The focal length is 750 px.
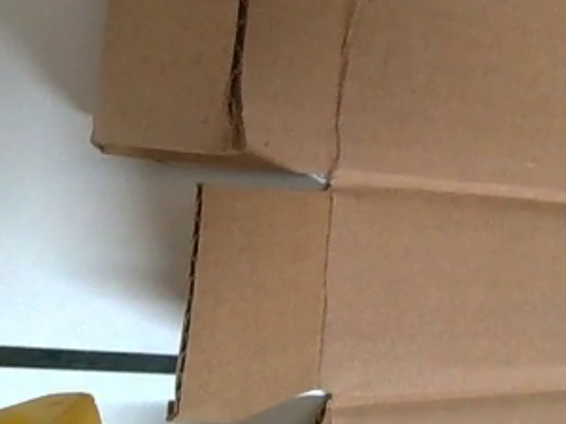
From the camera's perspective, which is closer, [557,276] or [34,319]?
[34,319]

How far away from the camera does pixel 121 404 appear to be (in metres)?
0.154

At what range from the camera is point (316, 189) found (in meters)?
0.166

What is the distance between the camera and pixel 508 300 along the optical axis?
19.0 cm

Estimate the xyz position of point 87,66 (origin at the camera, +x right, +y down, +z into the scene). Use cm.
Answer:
(-3.7, -2.8, 14.5)

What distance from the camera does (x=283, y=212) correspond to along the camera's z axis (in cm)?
15.6

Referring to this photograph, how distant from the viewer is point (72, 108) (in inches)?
5.70

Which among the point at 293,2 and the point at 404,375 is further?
the point at 404,375

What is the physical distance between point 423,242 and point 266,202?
4.7 cm

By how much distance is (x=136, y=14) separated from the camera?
0.464 feet

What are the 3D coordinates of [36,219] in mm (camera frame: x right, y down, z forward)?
(-46, 1, 144)

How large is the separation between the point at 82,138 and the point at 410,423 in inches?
4.00

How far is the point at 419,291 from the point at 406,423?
1.26 inches

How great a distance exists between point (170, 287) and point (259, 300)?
0.063 feet

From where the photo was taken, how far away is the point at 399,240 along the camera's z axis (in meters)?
0.176

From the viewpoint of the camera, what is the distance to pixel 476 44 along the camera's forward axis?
179 millimetres

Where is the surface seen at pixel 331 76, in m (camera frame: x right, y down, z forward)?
(0.011, -0.030, 0.165)

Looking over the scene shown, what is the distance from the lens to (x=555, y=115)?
0.627 ft

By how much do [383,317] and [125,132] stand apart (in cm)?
7.5

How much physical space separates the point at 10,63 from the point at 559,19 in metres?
0.134
